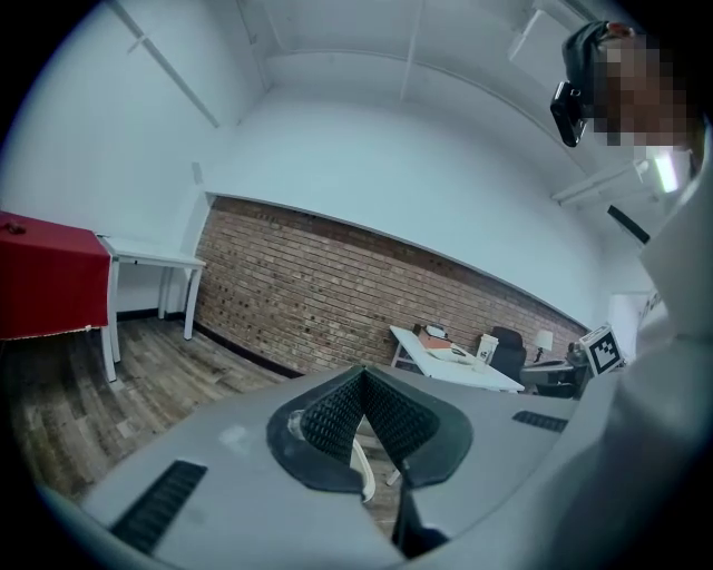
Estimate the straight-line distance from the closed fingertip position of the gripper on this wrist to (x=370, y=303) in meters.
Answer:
1.261

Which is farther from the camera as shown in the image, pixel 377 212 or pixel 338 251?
pixel 338 251

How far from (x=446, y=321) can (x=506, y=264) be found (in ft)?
2.544

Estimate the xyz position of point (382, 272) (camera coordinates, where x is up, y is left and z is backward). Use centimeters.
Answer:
(11.0, -18.6, -137.2)

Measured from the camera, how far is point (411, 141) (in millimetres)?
1237

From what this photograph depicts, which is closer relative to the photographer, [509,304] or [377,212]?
[377,212]

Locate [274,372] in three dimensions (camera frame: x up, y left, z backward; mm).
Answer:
(-785, 770, -1330)

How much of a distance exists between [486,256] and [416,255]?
2.049 feet

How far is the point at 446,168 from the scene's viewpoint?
1239mm

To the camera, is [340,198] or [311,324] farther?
[311,324]

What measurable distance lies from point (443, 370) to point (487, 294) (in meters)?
1.152

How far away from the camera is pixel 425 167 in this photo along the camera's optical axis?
1238 millimetres

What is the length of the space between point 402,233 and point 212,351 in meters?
1.942

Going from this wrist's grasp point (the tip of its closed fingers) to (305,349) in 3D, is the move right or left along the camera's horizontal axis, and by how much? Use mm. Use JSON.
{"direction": "left", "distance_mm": 470}

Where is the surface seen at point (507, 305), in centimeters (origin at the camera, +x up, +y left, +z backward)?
(-20.2, -148.5, -137.9)

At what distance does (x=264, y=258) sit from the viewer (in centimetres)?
136.2

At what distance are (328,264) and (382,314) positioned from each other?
2.000 feet

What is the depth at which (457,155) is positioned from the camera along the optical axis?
123.7 cm

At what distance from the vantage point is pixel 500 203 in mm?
1243

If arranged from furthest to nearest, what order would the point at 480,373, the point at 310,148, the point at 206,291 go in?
the point at 206,291 > the point at 310,148 > the point at 480,373

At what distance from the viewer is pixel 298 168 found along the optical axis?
1.232 meters

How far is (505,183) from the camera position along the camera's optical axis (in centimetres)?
124.0

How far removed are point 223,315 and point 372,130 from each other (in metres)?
2.241

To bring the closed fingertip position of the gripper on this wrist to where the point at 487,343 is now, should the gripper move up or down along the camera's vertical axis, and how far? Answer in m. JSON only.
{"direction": "down", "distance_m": 0.236}

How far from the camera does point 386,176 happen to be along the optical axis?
4.061 ft

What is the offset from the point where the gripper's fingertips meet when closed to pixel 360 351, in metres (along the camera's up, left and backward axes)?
(-0.497, 0.005, -1.247)

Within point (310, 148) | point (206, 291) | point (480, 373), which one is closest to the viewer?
point (480, 373)
